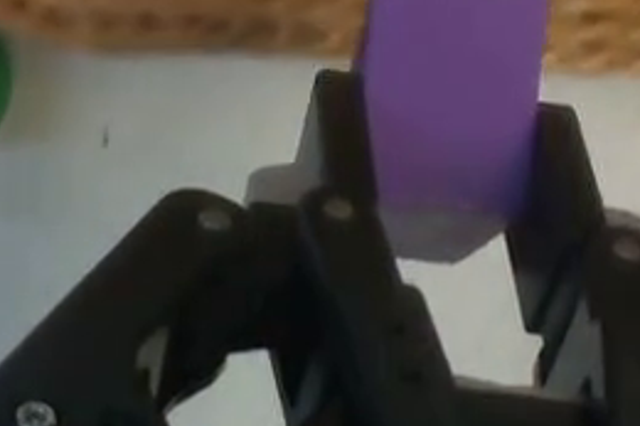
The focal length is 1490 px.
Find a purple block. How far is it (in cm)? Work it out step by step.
Pixel: (454, 28)
Edge pixels: (366, 96), (534, 120)
Apparent span = √((534 - 366)² + (120 - 96)²) = 170 px
True span ≈ 2.5 cm
Distance = focal length · true span / apparent span = 1490 · 2.5 / 170 = 21.9 cm
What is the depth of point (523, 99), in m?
0.22
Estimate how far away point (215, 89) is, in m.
0.40
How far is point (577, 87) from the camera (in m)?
0.41
